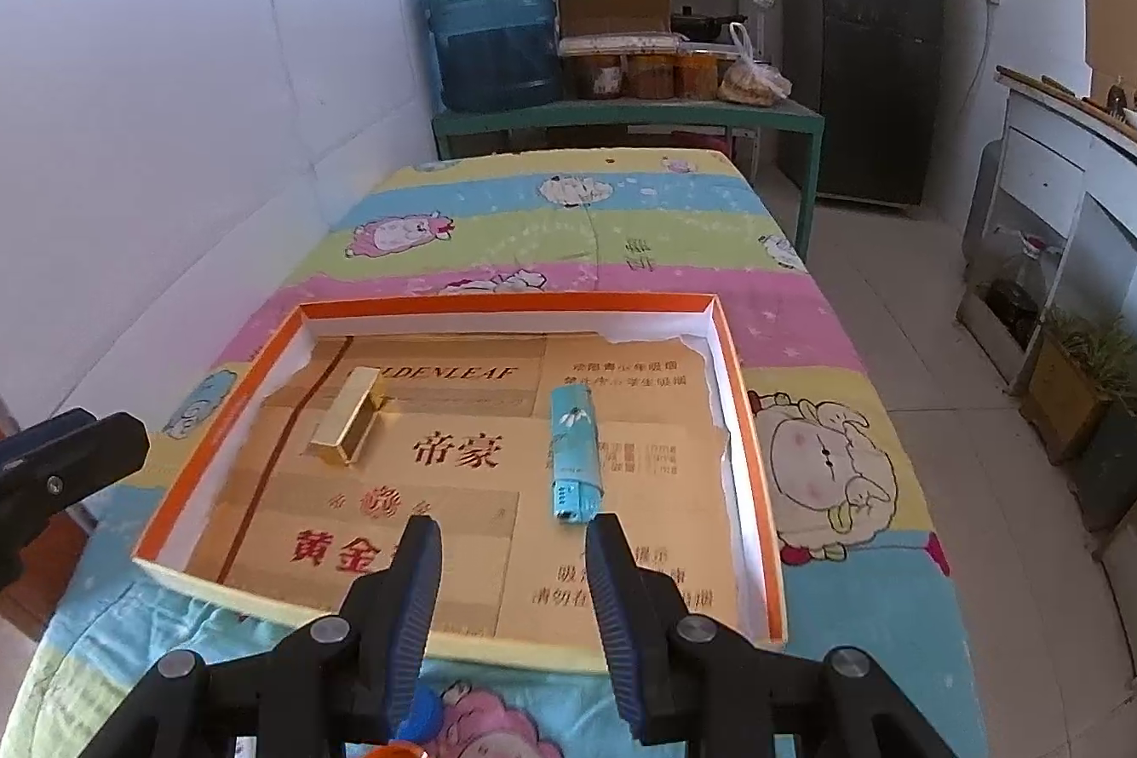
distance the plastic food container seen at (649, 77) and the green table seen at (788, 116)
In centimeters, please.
29.7 centimetres

